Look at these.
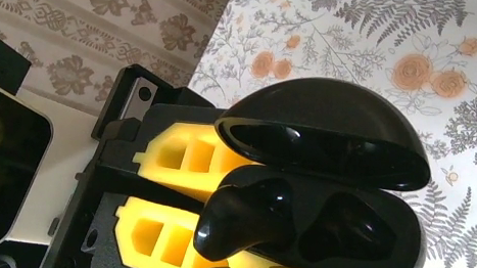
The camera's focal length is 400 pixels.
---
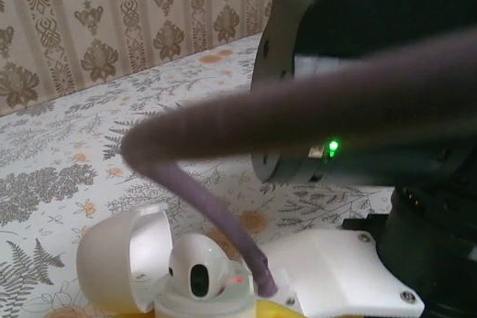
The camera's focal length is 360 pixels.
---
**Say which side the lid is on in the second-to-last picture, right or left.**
right

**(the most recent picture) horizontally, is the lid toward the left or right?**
left

